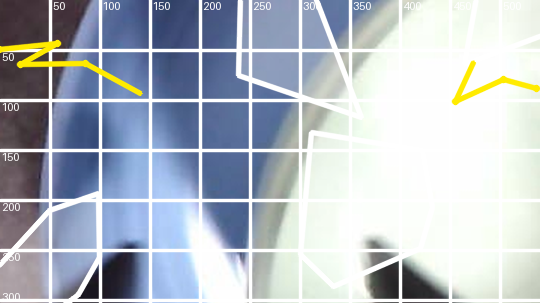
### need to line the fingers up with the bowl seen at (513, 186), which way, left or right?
right

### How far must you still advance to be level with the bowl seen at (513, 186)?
1.7 in

